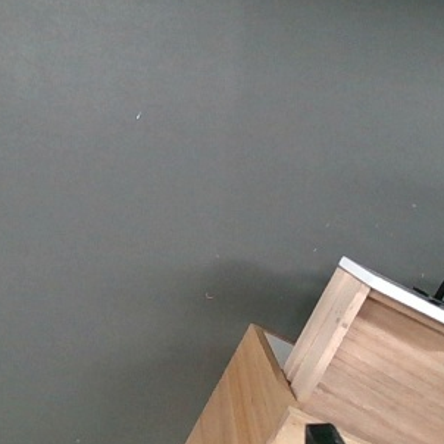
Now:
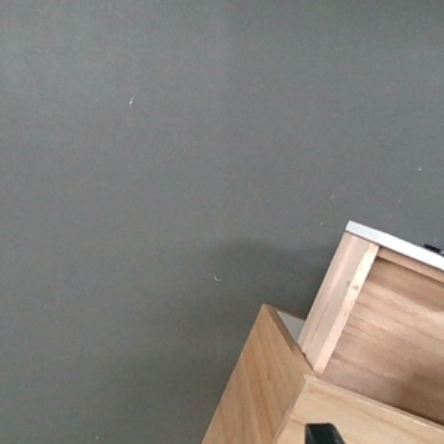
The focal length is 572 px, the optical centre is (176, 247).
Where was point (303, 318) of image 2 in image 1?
[290, 342]
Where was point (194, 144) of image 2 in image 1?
[197, 163]
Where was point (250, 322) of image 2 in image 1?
[237, 340]
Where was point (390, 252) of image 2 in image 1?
[380, 294]
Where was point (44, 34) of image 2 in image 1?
[57, 42]
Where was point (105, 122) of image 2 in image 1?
[110, 134]
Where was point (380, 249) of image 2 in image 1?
[371, 291]
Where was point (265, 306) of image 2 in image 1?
[253, 326]
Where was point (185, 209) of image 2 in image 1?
[183, 226]
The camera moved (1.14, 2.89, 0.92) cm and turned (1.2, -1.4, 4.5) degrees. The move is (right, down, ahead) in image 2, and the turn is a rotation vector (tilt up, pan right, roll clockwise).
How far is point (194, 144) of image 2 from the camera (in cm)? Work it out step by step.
In image 1: (197, 163)
Lens distortion: small
With the camera's turn undone = (197, 163) rotated by (-1.2, 1.4, -4.5) degrees = (205, 173)
Shift in y = 173 - 144 = 29 px
Pixels from centre = 173 - 247 = -74 px
Depth = (focal length * move down - pixels from centre * move ahead) / shift = (572 * 2.89 - (-74) * 0.92) / 29 = (1653.08 - (-68.08)) / 29 = 1721.16 / 29 = 59.4 cm
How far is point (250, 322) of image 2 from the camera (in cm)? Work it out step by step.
In image 1: (237, 340)
Lens distortion: small
With the camera's turn undone = (237, 340) rotated by (-1.2, 1.4, -4.5) degrees = (259, 347)
Shift in y = 347 - 322 = 25 px
Pixels from centre = 347 - 247 = 100 px
Depth = (focal length * move down - pixels from centre * move ahead) / shift = (572 * 2.89 - 100 * 0.92) / 25 = (1653.08 - 92) / 25 = 1561.08 / 25 = 62.4 cm
